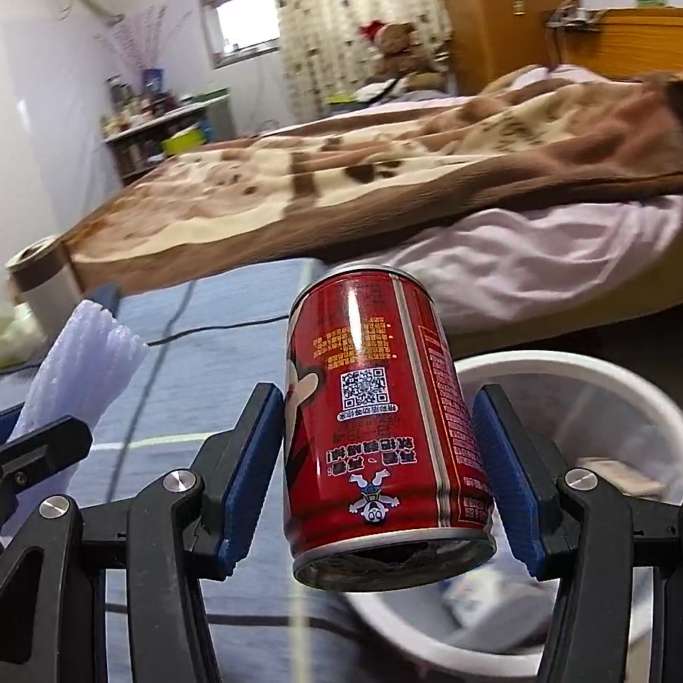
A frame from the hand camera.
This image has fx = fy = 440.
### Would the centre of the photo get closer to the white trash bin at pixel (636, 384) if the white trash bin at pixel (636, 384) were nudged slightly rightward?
No

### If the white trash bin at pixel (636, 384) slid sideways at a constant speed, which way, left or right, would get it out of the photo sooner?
Right

